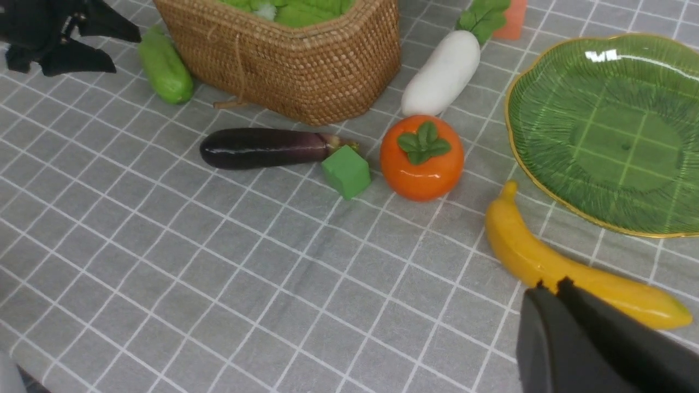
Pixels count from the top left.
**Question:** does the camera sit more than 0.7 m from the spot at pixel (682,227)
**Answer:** No

